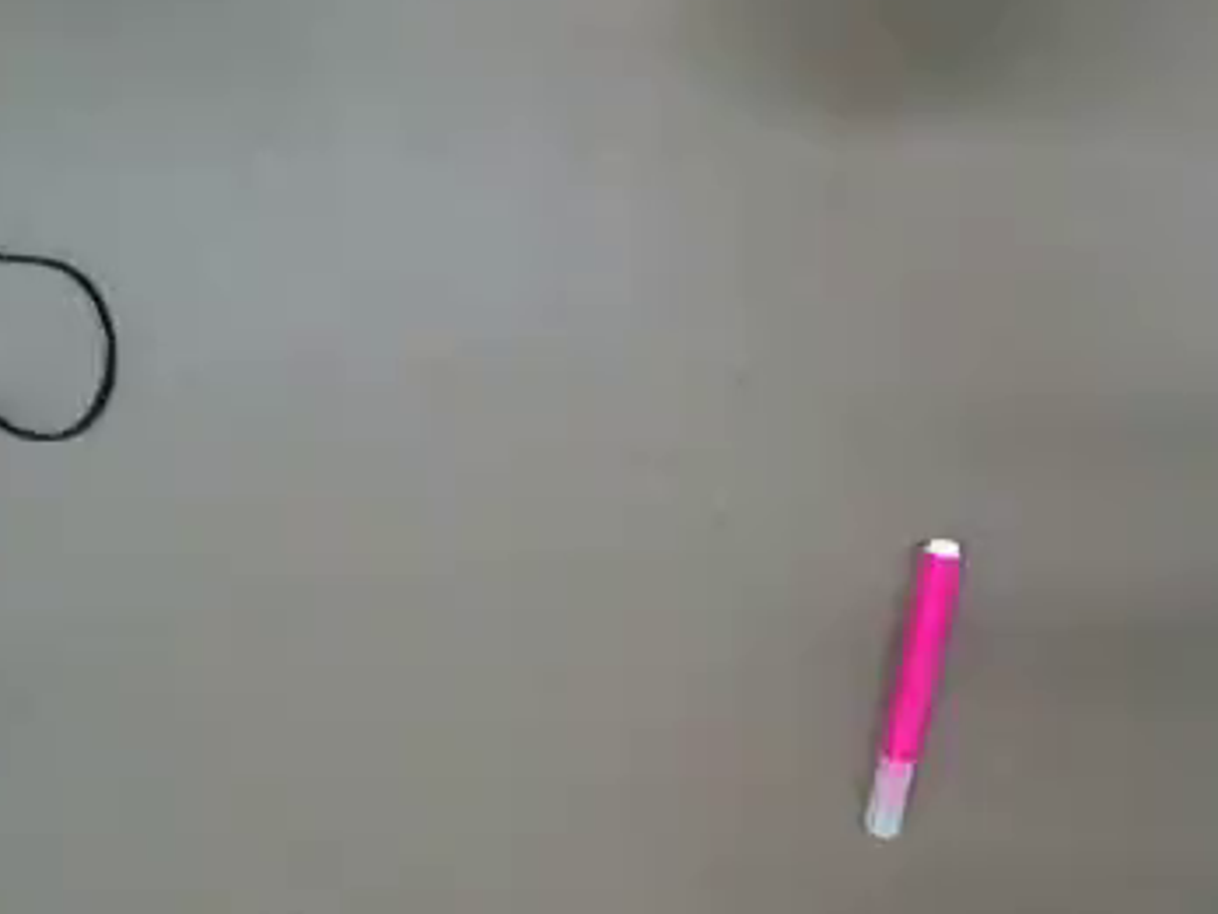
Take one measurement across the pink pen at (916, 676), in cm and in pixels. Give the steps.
Real size ≈ 13.4 cm
Edges: (884, 840), (944, 541)
Apparent size = √((944 − 884)² + (840 − 541)²) = 305 px
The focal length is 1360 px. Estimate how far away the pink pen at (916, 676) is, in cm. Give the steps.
Depth = focal length × real size / apparent size = 1360 × 13.4 / 305 = 59.8 cm
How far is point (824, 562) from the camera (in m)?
0.58
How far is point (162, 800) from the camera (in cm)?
59.7
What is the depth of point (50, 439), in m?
0.58
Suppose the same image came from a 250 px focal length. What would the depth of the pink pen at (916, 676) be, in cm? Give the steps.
Depth = focal length × real size / apparent size = 250 × 13.4 / 305 = 11.0 cm
